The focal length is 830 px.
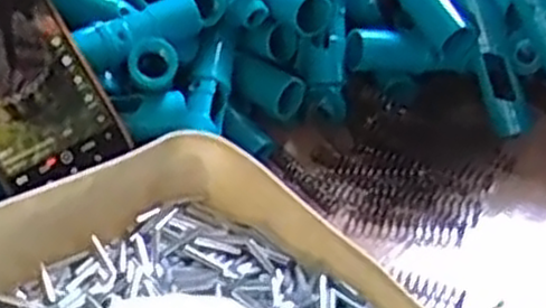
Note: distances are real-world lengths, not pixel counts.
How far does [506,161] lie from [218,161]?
0.698ft

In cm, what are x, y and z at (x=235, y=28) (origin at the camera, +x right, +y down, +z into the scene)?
(-2.7, -8.8, 58.4)

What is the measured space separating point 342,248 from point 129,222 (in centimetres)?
13.8

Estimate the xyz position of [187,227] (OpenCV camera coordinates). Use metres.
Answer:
(-0.051, 0.044, 0.498)

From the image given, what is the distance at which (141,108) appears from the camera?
0.50m

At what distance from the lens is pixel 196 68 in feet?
1.88

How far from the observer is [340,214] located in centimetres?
54.7

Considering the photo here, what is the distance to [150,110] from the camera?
0.51 m

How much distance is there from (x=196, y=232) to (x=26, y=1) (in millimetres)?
166

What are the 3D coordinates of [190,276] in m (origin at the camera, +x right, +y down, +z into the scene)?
(-0.046, 0.069, 0.469)

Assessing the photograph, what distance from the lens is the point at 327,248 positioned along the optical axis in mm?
456

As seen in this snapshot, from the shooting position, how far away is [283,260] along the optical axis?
0.46 metres

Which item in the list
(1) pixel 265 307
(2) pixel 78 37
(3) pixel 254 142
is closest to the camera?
(1) pixel 265 307

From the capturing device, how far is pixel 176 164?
0.52 meters

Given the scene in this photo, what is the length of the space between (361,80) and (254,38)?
0.286 feet

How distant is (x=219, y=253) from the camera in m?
0.48

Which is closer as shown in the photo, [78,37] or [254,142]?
[78,37]

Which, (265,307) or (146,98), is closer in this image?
(265,307)

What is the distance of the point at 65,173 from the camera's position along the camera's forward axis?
1.521 feet

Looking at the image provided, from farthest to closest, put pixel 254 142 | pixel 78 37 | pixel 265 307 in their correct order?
pixel 254 142 > pixel 78 37 > pixel 265 307

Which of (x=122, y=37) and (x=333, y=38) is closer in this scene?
(x=122, y=37)

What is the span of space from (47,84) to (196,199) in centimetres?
11.8

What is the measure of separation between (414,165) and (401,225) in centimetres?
4.6
